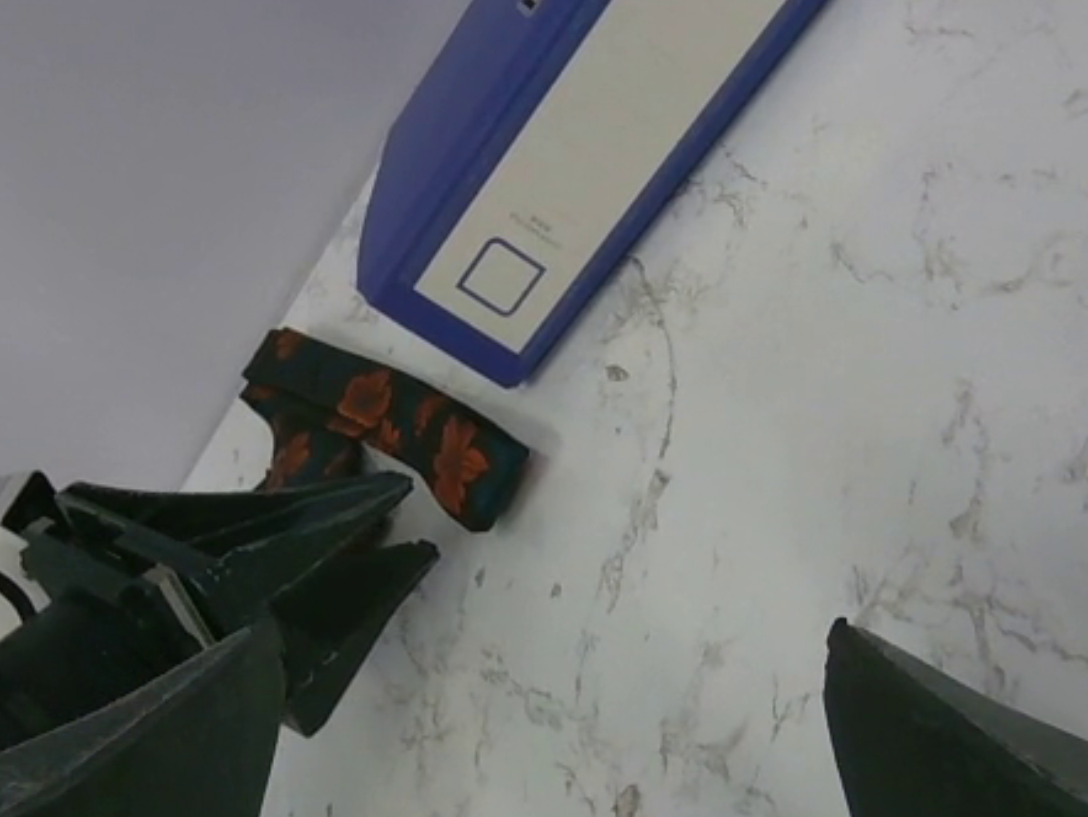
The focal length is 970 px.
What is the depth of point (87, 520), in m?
0.324
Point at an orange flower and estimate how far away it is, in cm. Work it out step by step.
Position in the image: (461, 466)
Edges: (449, 509), (472, 424)
Span in pixels = √((472 − 449)² + (509 − 424)²) = 88 px
Real span ≈ 3.3 cm
Distance from the camera = focal length × real span ÷ span in pixels = 970 × 3.3 ÷ 88 = 36.4 cm
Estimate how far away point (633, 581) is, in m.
0.302
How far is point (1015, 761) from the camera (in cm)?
9.2
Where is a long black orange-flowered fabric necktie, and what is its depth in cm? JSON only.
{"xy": [326, 399], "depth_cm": 49.7}
